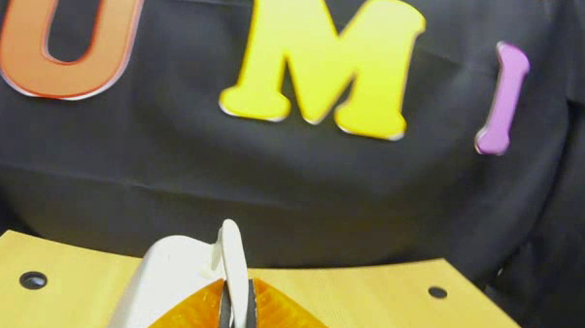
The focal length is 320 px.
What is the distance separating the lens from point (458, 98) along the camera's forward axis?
1.850 feet

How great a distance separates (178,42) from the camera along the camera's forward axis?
1.286 feet

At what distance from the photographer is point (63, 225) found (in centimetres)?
45.1

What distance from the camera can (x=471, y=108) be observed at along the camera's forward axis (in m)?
0.585

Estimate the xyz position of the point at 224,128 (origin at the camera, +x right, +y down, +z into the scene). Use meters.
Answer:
(-0.105, -0.063, 0.469)

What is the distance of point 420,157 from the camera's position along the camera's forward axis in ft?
1.932

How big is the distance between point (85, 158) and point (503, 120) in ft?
2.925

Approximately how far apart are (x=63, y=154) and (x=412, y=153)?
638 millimetres

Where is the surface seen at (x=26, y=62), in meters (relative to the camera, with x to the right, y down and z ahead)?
(-0.410, -0.179, 0.322)

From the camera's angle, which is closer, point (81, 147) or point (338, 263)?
point (81, 147)

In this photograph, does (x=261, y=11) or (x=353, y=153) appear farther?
(x=353, y=153)

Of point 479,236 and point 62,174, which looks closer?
point 62,174

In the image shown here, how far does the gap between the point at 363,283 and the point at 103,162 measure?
1.930ft

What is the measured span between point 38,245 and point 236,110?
472 millimetres

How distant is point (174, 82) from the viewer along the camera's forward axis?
0.418m

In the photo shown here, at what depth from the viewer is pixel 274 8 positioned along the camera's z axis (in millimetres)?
410

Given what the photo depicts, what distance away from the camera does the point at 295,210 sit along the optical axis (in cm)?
56.0

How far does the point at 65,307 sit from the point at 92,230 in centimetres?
18.9

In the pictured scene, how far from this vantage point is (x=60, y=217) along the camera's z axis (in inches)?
17.47

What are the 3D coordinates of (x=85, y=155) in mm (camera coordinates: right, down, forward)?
(-335, -12, 419)

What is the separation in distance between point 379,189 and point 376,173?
0.043 meters
